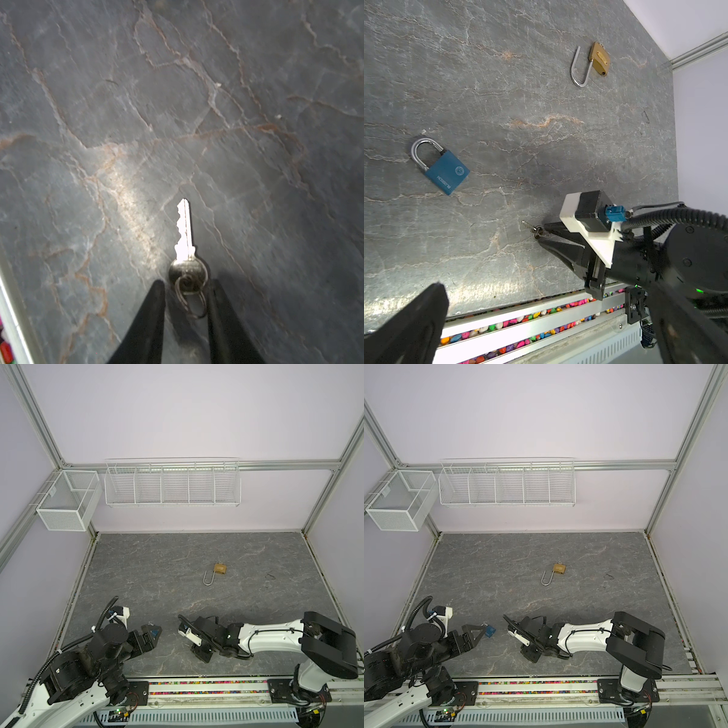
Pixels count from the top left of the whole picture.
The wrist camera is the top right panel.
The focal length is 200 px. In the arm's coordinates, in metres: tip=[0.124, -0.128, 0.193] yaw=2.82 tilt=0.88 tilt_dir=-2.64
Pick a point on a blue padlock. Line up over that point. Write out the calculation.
Blue padlock: pixel (445, 171)
Going straight down, the gripper lands at: (437, 245)
Gap right in the picture ~ -0.001 m
Gap up in the picture ~ 0.079 m
Picture right, in the arm's axes = (cos(yaw), sin(yaw)) = (cos(2.82), sin(2.82)) = (-0.949, 0.316)
Picture up, in the arm's axes = (-sin(yaw), cos(yaw)) = (-0.316, -0.949)
Move = gap right * picture right + gap up * picture up = -0.001 * (-0.949, 0.316) + 0.079 * (-0.316, -0.949) = (-0.024, -0.075) m
Target = tip + move = (0.124, -0.128) + (-0.024, -0.075) = (0.100, -0.203) m
Distance to move = sqrt((-0.024)**2 + (-0.075)**2) = 0.079 m
Lined up before the move (within 0.02 m)? 0.079 >= 0.02, so no
